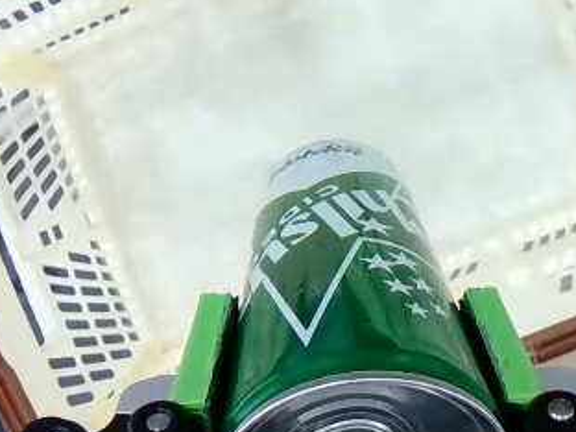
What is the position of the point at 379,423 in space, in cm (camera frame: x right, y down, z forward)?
(1.4, 3.5, 10.7)

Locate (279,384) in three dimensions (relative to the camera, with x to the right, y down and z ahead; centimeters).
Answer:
(-0.2, 2.8, 10.7)

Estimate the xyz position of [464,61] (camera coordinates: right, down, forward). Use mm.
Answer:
(122, -107, 447)

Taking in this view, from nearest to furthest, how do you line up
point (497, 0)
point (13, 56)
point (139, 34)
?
point (13, 56)
point (497, 0)
point (139, 34)

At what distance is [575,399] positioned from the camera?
0.104 m

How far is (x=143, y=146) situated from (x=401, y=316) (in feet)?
1.288

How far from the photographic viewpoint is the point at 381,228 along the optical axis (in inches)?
5.79

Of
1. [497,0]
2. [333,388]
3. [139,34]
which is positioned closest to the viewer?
[333,388]

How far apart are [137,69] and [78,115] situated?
0.190 feet

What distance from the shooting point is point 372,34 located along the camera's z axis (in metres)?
0.451

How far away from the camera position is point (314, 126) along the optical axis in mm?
466

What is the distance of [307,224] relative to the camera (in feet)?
0.495

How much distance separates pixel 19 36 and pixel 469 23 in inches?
11.77

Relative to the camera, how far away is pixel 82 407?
0.367 metres

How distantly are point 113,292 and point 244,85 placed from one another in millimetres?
175

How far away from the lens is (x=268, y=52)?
46.1cm

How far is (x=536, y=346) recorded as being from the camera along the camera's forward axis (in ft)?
0.886

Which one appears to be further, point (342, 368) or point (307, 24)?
point (307, 24)

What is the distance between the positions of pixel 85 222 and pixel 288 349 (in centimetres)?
37.9

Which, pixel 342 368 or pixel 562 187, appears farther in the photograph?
pixel 562 187

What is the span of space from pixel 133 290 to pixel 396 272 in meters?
0.391

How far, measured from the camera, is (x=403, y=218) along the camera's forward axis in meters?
0.159

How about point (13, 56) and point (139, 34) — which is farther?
point (139, 34)
